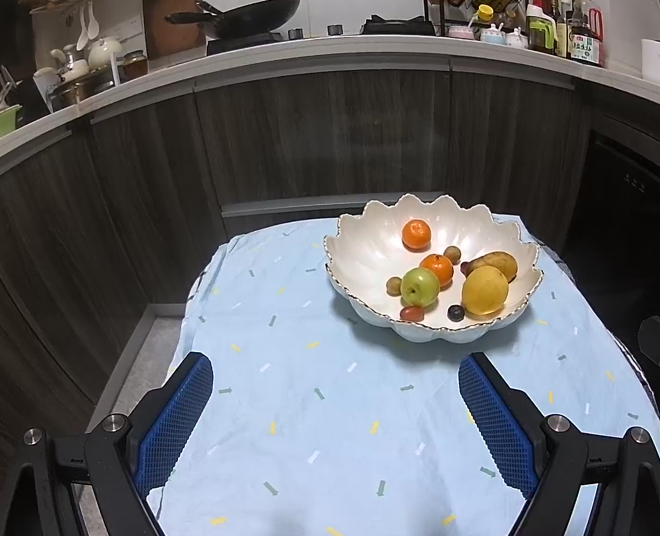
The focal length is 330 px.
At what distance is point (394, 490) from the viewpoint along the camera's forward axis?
0.227 meters

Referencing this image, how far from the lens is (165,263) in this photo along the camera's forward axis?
94.3cm

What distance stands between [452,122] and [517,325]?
0.518m

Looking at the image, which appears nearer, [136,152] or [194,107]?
[194,107]

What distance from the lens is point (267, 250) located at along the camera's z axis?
0.535 metres

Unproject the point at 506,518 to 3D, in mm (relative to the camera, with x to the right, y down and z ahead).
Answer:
(146, 209, 183)

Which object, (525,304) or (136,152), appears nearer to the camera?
(525,304)

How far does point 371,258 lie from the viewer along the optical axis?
47.9cm

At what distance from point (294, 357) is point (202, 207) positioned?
61.7 cm

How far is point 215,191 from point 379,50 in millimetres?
524

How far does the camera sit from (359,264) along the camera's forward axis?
46.1cm

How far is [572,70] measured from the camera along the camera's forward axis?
523mm

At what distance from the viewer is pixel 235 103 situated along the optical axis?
26.05 inches

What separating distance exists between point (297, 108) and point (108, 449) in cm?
73.3

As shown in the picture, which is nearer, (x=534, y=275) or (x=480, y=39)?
(x=534, y=275)

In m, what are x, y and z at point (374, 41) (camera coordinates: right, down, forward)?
(0.089, -0.463, 0.553)

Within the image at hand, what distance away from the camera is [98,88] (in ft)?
3.009

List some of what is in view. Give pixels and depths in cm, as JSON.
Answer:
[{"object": "floor", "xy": [136, 372], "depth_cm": 90.7}, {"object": "wok", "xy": [243, 16], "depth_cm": 68.0}, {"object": "light blue cloth", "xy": [317, 436], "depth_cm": 27.9}, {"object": "white scalloped bowl", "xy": [366, 254], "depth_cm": 47.9}, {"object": "green apple", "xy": [420, 287], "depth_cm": 37.3}, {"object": "yellow pear", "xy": [485, 290], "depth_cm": 34.2}]
